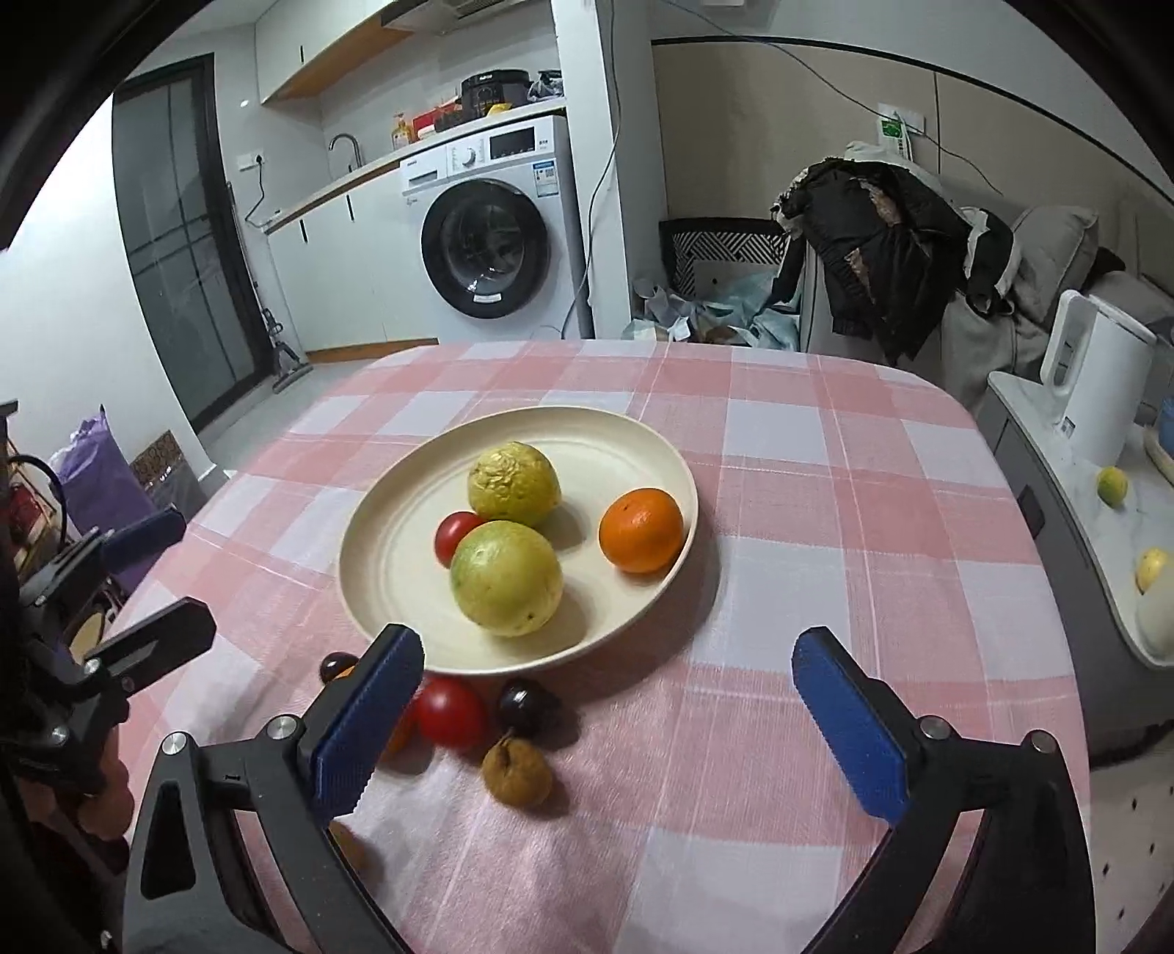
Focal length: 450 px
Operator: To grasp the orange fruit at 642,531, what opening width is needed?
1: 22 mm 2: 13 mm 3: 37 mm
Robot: 3
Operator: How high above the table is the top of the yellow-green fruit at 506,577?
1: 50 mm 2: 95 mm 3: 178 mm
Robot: 1
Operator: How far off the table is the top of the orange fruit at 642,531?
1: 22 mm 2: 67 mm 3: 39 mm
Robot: 3
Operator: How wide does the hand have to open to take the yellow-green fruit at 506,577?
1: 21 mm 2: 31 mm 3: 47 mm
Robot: 3
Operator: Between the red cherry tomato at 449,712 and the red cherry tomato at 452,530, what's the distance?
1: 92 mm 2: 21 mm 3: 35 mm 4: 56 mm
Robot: 1
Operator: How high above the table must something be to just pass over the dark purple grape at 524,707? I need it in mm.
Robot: 21 mm
